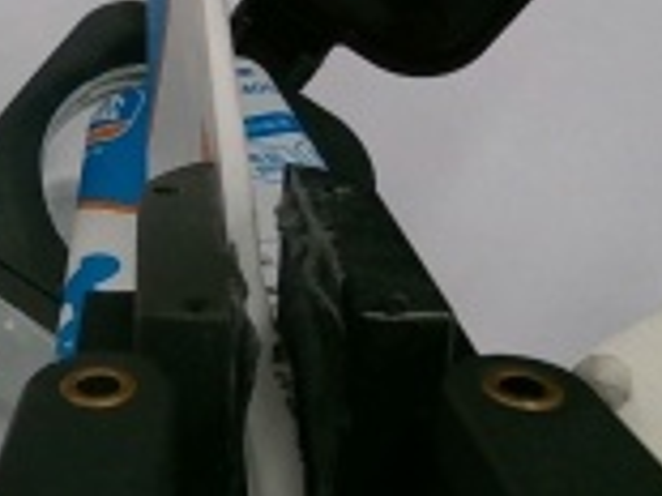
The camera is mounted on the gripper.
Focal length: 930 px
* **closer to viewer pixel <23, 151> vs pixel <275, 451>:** pixel <275, 451>
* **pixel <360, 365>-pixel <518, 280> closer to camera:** pixel <360, 365>
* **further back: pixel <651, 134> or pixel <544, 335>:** pixel <651, 134>
